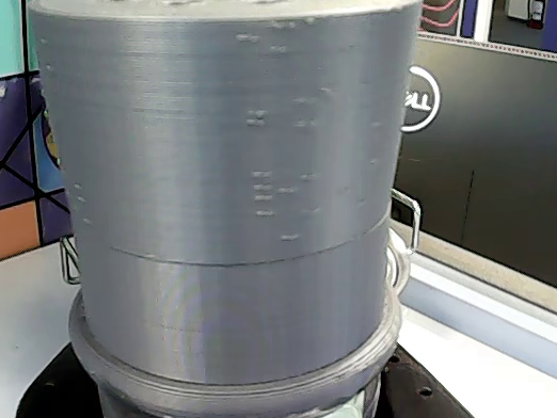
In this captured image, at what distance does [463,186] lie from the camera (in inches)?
22.56

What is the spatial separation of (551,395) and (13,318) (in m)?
0.186

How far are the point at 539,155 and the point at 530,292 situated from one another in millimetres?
214

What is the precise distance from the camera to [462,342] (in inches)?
9.45

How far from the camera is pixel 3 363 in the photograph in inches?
8.85

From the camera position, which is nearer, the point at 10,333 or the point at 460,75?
the point at 10,333

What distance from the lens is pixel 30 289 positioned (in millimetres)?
264

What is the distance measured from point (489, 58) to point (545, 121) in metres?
0.065

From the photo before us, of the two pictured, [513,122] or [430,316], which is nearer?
[430,316]

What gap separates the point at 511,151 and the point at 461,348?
33.7 cm

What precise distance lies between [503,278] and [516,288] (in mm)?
12

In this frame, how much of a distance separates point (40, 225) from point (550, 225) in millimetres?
394

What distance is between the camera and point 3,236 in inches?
11.10

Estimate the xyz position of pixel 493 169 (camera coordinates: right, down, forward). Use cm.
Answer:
(17.1, -3.2, 55.2)

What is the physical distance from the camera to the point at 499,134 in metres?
0.541

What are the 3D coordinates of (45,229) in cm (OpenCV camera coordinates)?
(-9.9, 0.9, 29.2)

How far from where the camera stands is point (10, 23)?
25.6 centimetres

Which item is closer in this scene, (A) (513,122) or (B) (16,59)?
(B) (16,59)

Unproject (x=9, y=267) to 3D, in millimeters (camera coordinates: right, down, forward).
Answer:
(-110, 24, 280)

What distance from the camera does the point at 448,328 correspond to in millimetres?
247

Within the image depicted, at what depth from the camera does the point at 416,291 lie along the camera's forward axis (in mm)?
255
